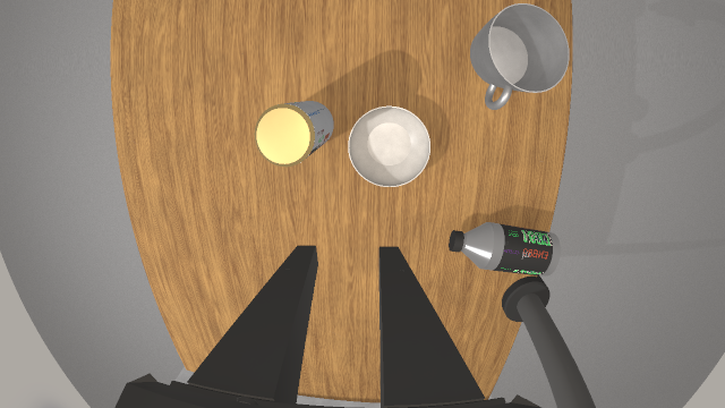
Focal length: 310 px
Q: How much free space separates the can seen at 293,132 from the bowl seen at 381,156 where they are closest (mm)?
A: 26
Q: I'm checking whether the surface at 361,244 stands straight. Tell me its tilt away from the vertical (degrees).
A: 90
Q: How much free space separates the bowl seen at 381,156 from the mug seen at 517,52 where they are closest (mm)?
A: 82
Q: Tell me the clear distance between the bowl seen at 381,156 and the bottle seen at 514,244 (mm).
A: 94
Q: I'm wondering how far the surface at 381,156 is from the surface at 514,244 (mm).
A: 221
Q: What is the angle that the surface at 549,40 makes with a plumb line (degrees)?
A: 3
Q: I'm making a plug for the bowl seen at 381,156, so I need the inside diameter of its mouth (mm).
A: 103
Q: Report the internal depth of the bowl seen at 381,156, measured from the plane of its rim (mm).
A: 26
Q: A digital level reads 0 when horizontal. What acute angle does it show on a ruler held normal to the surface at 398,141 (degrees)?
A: 90
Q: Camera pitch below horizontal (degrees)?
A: 69
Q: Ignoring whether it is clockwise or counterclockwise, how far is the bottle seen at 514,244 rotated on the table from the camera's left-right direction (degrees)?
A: 8
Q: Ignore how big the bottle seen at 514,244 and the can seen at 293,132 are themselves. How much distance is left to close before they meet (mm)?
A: 213
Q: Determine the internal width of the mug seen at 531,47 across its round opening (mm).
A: 97
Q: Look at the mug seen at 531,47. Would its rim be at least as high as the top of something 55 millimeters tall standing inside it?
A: yes
